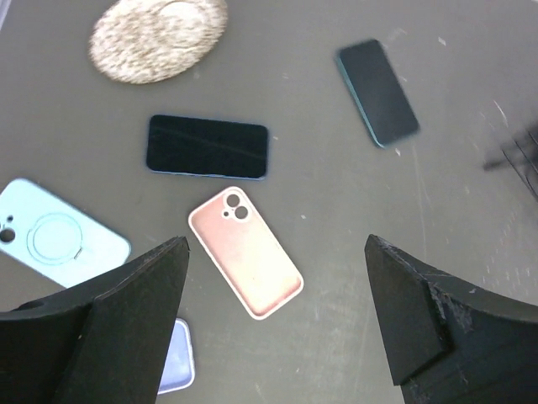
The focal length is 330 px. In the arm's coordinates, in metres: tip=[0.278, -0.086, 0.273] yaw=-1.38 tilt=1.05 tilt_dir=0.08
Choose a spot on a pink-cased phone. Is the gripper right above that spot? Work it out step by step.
Pink-cased phone: pixel (229, 226)
Spot straight below the gripper: (240, 253)
Error right in the image ≈ -0.014 m
Error up in the image ≈ 0.031 m
Image right, in the arm's axes = (cos(yaw), sin(yaw)) = (cos(-1.38), sin(-1.38)) = (0.190, -0.982)
Image up, in the arm's axes = (-sin(yaw), cos(yaw)) = (0.982, 0.190)
Move = error right × image right + error up × image up = -0.014 × (0.190, -0.982) + 0.031 × (0.982, 0.190) = (0.028, 0.020) m
Goal = tip + move = (0.278, -0.086) + (0.028, 0.020) = (0.306, -0.066) m
Distance to move = √(0.028² + 0.020²) = 0.034 m
Lined up (within 0.02 m)? 0.034 ≥ 0.02, so no
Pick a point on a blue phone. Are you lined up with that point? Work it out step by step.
Blue phone: pixel (389, 118)
Spot straight below the gripper: (240, 253)
Error right in the image ≈ 0.196 m
Error up in the image ≈ 0.178 m
Image right, in the arm's axes = (cos(yaw), sin(yaw)) = (cos(-1.38), sin(-1.38)) = (0.190, -0.982)
Image up, in the arm's axes = (-sin(yaw), cos(yaw)) = (0.982, 0.190)
Move = error right × image right + error up × image up = 0.196 × (0.190, -0.982) + 0.178 × (0.982, 0.190) = (0.212, -0.159) m
Goal = tip + move = (0.278, -0.086) + (0.212, -0.159) = (0.490, -0.245) m
Distance to move = √(0.212² + (-0.159)²) = 0.265 m
Lined up (within 0.02 m)? 0.265 ≥ 0.02, so no
